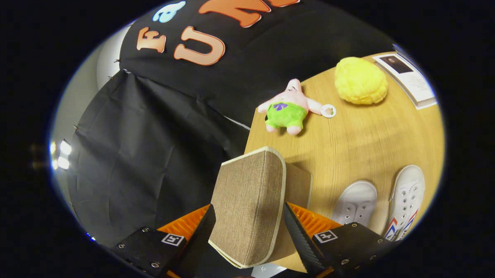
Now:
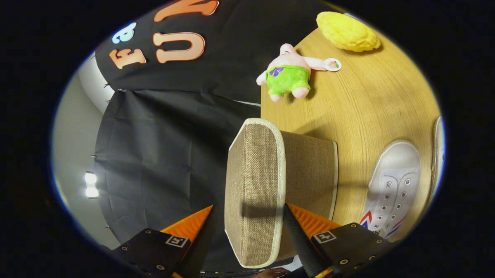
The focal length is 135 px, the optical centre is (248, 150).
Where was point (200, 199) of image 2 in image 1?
[168, 203]
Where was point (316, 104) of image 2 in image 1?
[303, 143]
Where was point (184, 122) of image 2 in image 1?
[172, 123]
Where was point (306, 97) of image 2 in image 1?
[297, 135]
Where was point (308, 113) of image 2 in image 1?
[294, 148]
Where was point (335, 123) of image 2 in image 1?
[315, 160]
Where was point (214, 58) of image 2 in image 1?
[223, 71]
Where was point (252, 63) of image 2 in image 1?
[253, 86]
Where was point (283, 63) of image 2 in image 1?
[289, 100]
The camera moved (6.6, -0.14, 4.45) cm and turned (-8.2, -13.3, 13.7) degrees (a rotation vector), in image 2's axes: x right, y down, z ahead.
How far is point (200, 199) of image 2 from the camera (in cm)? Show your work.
Same point in image 1: (168, 203)
Lens distortion: too large to triangulate
Depth ≈ 81.1 cm
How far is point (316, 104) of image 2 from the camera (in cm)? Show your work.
Same point in image 1: (303, 143)
Lens distortion: too large to triangulate
Depth ≈ 29.8 cm
